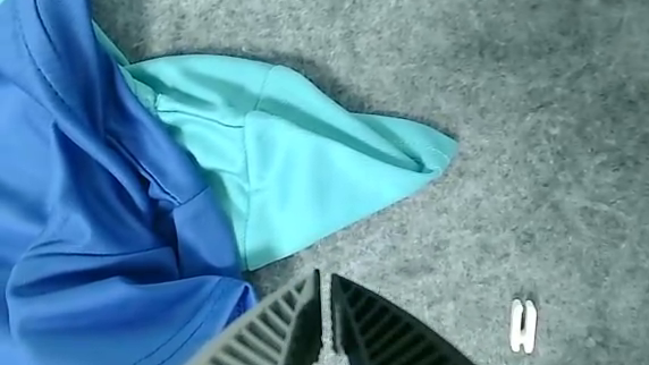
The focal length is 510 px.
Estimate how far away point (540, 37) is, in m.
0.210
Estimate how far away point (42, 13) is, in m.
0.182
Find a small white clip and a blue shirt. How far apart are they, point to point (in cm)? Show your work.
Small white clip: at (523, 329), depth ≈ 22.9 cm
Blue shirt: at (119, 262), depth ≈ 19.7 cm
Gap in the image plane ≈ 16.8 cm
Depth gap = 22.9 − 19.7 = 3.2 cm
Total distance = √(gap in the image plane² + depth gap²) = √(16.8² + 3.2²) = 17.1 cm
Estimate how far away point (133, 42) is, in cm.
22.7
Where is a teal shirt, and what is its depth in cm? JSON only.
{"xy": [296, 166], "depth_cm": 20.8}
